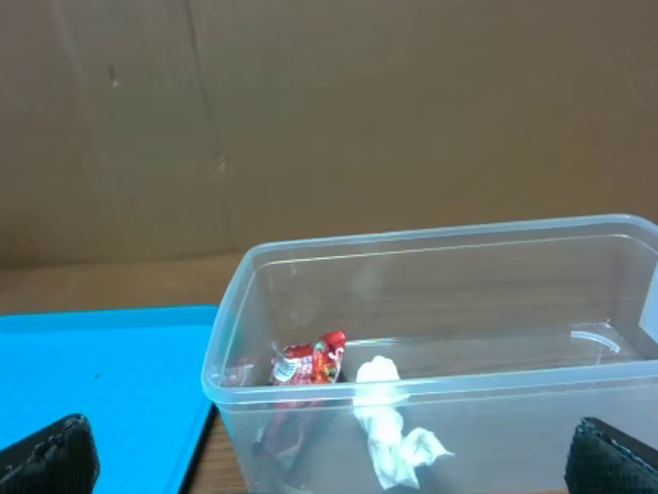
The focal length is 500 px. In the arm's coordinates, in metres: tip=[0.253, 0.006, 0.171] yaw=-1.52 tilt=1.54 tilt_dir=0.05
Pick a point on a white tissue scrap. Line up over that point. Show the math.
White tissue scrap: pixel (399, 453)
Where the gripper would land: below the picture
Error right in the picture ~ 0.026 m
Error up in the picture ~ 0.133 m
Picture right, in the arm's axes = (cos(yaw), sin(yaw)) = (cos(-1.52), sin(-1.52)) = (0.051, -0.999)
Picture up, in the arm's axes = (-sin(yaw), cos(yaw)) = (0.999, 0.051)
Move = error right * picture right + error up * picture up = 0.026 * (0.051, -0.999) + 0.133 * (0.999, 0.051) = (0.134, -0.019) m
Target = tip + move = (0.253, 0.006) + (0.134, -0.019) = (0.387, -0.013) m
Length of the move = sqrt(0.134**2 + (-0.019)**2) = 0.135 m
Lined up before the move (within 0.02 m)? 0.135 >= 0.02, so no
